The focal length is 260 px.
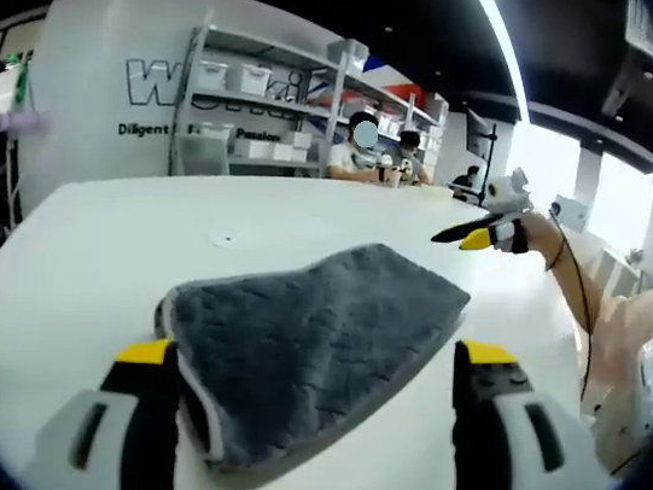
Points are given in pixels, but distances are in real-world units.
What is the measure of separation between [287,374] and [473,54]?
4.382m

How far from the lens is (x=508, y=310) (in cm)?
35.2

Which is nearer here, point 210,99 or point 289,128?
point 210,99

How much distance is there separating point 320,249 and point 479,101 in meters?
5.977

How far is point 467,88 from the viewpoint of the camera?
3.840m

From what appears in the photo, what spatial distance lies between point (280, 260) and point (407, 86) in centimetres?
523.6

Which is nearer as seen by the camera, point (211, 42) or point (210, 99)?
point (211, 42)

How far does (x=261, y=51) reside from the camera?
188.2cm

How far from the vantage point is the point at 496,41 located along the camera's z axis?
1.947m

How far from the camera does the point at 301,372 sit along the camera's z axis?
0.171 meters

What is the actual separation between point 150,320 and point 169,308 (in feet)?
0.219

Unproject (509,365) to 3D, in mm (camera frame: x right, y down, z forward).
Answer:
(78, 53, 79)

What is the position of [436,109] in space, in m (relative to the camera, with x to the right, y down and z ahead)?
(2.292, -2.781, 4.375)

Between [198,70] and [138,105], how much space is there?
2.325 feet

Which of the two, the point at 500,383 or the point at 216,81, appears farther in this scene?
the point at 216,81

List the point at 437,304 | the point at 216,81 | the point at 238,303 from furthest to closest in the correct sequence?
the point at 216,81 → the point at 437,304 → the point at 238,303

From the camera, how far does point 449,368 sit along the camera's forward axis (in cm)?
23.0

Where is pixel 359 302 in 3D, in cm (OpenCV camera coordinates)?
(3.5, 6.2, 26.7)

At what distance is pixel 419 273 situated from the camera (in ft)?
1.140

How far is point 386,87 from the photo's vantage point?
3864 millimetres

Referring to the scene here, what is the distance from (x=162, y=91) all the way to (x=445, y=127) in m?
5.810

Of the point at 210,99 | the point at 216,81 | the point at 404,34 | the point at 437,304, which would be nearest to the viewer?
the point at 437,304

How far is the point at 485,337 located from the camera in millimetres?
284
